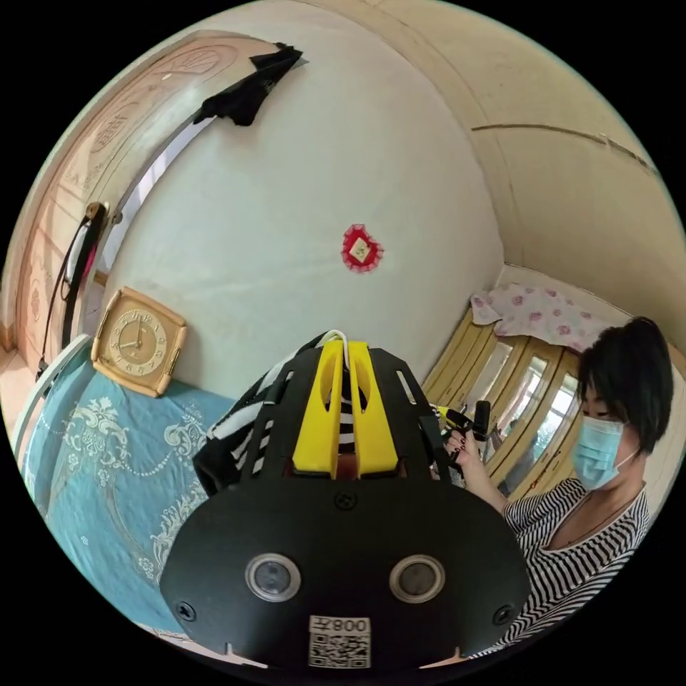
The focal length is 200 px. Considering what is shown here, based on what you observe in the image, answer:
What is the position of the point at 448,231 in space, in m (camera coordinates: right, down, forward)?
(0.742, -0.858, 1.196)

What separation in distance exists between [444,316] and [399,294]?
665 millimetres

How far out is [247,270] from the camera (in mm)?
713

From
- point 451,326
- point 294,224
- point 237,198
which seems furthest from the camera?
point 451,326

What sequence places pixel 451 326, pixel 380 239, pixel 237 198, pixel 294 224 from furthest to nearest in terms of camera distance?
1. pixel 451 326
2. pixel 380 239
3. pixel 294 224
4. pixel 237 198

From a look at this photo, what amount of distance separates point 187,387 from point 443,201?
183.6 centimetres

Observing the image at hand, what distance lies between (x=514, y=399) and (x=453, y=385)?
554mm

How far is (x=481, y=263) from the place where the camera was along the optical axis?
1.64 metres

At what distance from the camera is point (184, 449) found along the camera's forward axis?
476 mm

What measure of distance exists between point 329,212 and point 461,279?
4.334 ft

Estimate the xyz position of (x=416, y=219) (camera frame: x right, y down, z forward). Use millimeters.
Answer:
(427, -786, 1017)

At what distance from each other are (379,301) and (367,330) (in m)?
0.18

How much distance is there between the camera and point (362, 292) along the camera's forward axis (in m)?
1.06

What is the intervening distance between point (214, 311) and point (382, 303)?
0.90 metres

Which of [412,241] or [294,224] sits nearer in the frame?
[294,224]

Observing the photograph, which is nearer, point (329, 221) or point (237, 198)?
point (237, 198)

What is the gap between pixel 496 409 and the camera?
129.4cm

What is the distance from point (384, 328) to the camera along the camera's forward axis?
1.27m

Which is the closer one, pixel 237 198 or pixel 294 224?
pixel 237 198

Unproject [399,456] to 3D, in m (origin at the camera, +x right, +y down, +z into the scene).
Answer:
(0.019, 0.038, 0.064)

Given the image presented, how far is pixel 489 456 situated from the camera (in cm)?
121.3

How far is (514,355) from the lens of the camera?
4.403ft

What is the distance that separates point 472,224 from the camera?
1.31m
